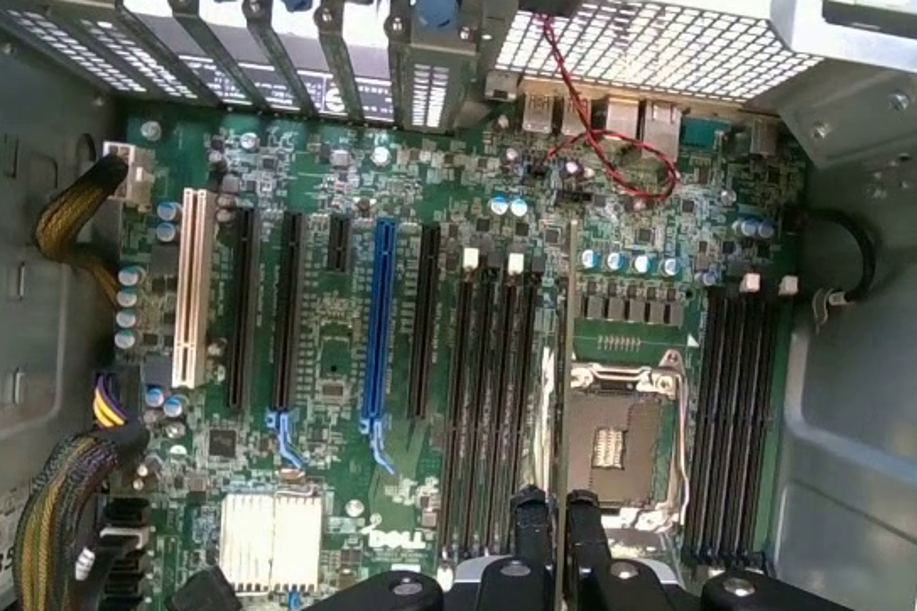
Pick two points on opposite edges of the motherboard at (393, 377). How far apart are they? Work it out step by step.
Actual size: about 30.8 cm
Opposite edges: (112, 373), (779, 383)
Size in pixels = sqrt((779 - 112)^2 + (383 - 373)^2) = 667 px
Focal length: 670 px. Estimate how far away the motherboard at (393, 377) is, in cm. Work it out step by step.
Depth = focal length * actual size / size in pixels = 670 * 30.8 / 667 = 30.9 cm
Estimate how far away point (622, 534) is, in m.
0.326
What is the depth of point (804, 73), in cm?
24.3
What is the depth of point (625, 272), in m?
0.323
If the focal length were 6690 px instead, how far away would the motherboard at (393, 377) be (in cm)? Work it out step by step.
Depth = focal length * actual size / size in pixels = 6690 * 30.8 / 667 = 308.9 cm
